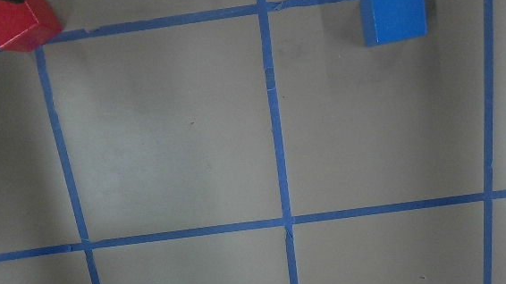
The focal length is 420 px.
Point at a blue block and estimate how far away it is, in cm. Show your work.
Location: (393, 11)
Opposite edges: (362, 19), (425, 7)
Size in the image = √((425 - 362)² + (19 - 7)²) = 64 px
Actual size ≈ 6.0 cm
Distance from the camera = focal length · actual size / size in the image = 420 · 6.0 / 64 = 39.4 cm
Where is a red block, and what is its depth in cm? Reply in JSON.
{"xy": [20, 27], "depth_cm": 39.7}
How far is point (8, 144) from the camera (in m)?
0.48
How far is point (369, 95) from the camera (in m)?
0.46
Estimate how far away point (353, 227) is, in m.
0.50
